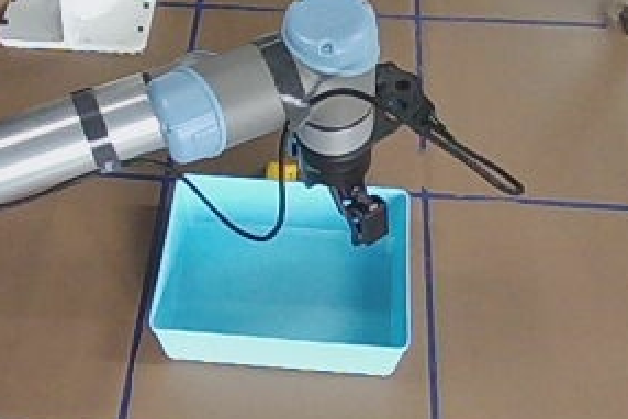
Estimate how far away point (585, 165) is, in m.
1.273
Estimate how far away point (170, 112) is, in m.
0.635
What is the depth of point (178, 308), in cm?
111.8
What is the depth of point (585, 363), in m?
1.082
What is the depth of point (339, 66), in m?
0.638
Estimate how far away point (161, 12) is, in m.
1.462
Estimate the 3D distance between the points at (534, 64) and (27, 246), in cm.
89.3
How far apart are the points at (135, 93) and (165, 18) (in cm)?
74.6
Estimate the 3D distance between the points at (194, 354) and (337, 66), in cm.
54.9
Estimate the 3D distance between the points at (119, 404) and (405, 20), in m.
0.843
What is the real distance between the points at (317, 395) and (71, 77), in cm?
69.6
